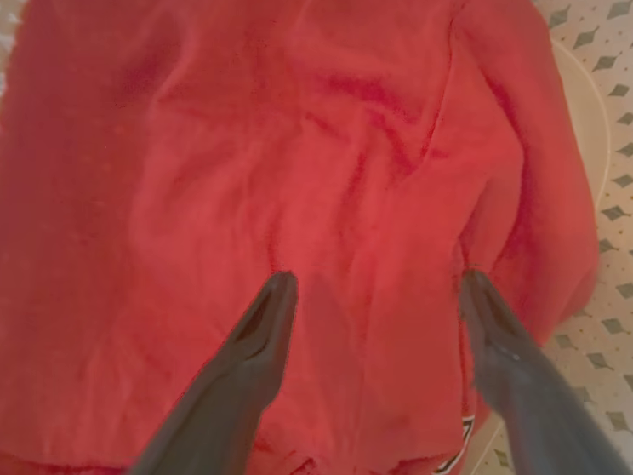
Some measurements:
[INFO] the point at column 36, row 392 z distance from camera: 16.7cm
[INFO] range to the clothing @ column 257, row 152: 14.4cm
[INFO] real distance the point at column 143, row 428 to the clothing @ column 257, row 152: 10.7cm
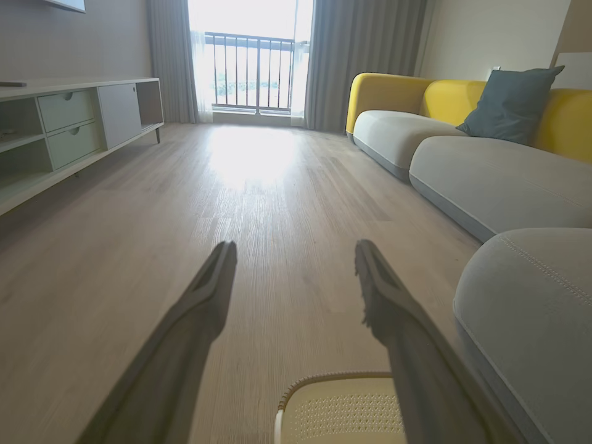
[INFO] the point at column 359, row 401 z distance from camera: 52.6cm
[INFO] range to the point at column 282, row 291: 91.2cm
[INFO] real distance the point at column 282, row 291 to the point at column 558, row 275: 65.5cm
